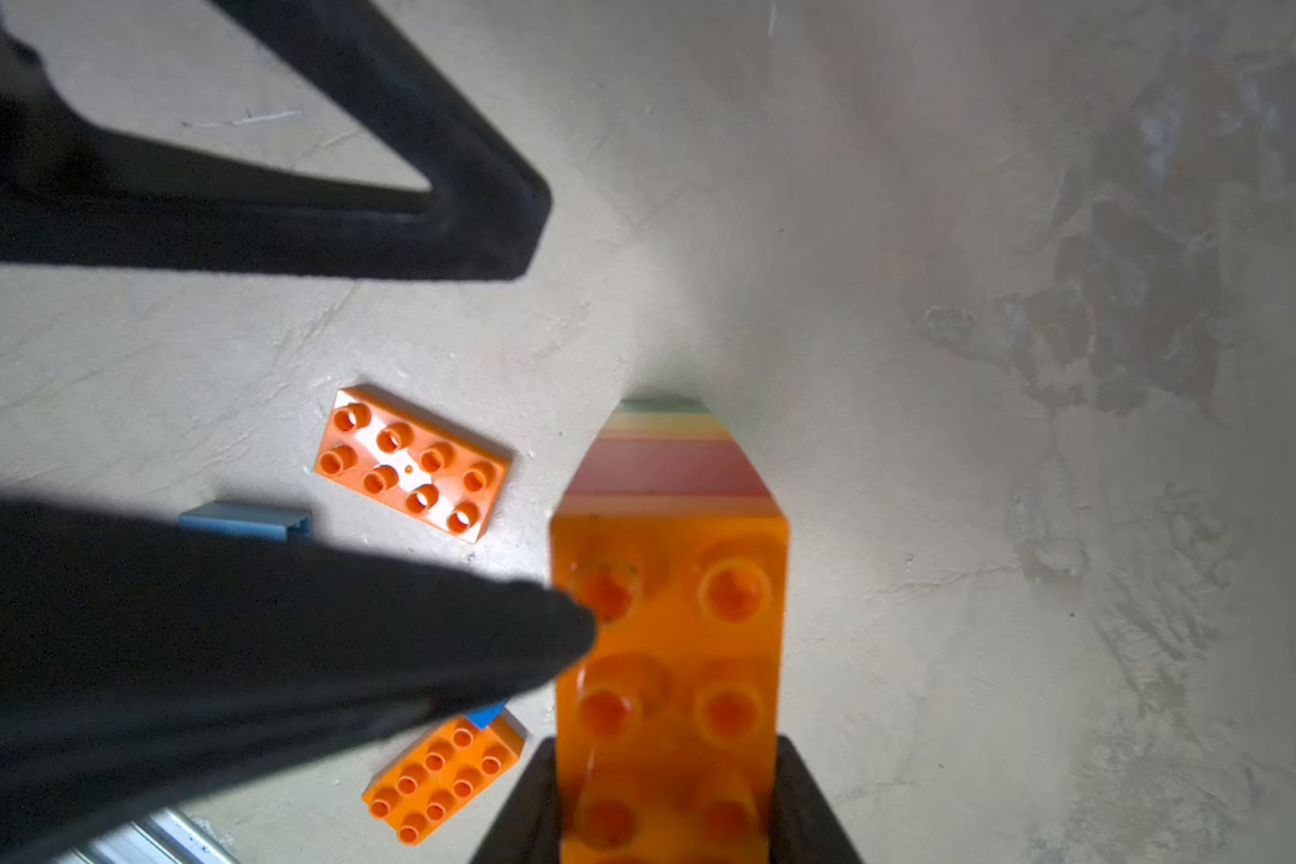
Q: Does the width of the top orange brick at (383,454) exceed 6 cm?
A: no
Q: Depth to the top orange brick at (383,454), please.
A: That's 19.5 cm.
